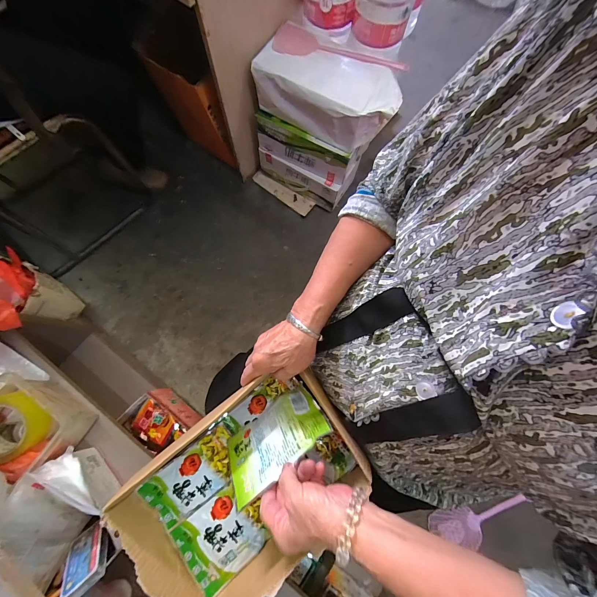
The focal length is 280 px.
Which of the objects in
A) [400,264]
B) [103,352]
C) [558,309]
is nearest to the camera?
[558,309]

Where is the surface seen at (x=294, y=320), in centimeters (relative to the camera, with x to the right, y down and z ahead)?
(-0.5, 2.8, 35.5)

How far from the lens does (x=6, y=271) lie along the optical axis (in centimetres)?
60.9

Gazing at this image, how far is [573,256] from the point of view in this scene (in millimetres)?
166

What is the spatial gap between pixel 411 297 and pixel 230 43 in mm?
1296

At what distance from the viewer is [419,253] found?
25.3 centimetres

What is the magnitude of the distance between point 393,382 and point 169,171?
1305mm

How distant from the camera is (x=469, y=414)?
0.23 meters

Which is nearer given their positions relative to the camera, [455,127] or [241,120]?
[455,127]

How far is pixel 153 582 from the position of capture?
351mm

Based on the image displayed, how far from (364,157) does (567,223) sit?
51.49 inches

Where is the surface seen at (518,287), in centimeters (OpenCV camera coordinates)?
(14.5, -0.7, 18.7)

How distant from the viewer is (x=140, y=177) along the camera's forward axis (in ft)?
3.65

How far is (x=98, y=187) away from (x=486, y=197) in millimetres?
1444

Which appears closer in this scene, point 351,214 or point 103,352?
point 351,214

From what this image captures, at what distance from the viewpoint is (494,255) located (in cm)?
20.4

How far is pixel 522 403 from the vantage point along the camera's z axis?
0.20 meters

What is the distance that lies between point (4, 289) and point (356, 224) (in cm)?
69.3

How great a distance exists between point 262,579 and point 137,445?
368 millimetres

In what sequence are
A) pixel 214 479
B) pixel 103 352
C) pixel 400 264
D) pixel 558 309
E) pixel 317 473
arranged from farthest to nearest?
1. pixel 103 352
2. pixel 214 479
3. pixel 317 473
4. pixel 400 264
5. pixel 558 309

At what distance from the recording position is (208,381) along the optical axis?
99.7cm

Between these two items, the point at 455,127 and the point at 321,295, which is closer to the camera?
the point at 455,127

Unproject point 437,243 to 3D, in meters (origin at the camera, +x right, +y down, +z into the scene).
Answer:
(0.115, -0.046, 0.234)
